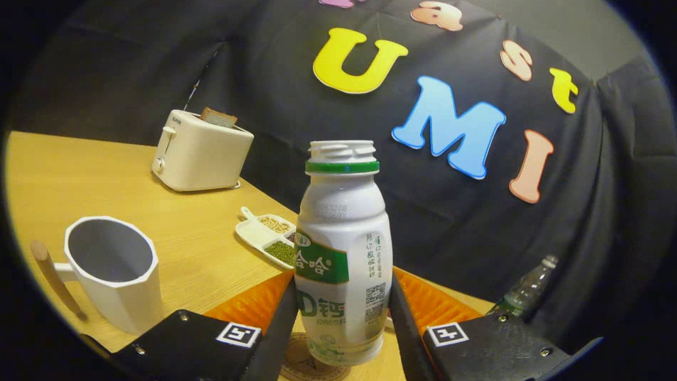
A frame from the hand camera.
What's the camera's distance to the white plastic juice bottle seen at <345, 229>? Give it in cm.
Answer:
10.3 centimetres
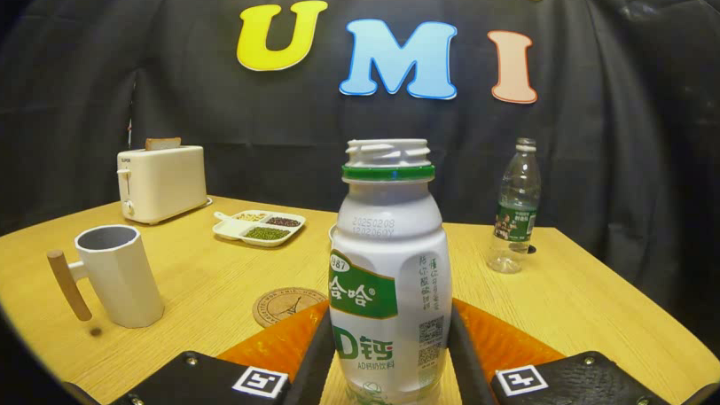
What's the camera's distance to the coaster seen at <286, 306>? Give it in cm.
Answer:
29.0 centimetres
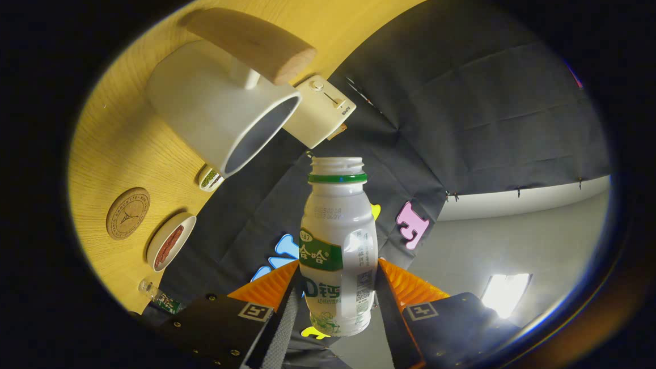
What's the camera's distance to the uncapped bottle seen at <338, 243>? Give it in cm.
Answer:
10.0 centimetres
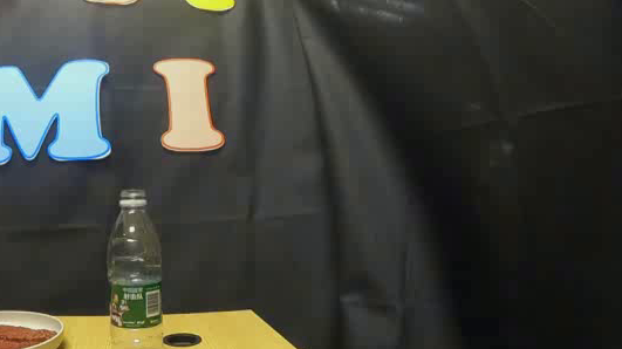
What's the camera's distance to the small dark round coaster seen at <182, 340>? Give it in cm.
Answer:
45.2 centimetres
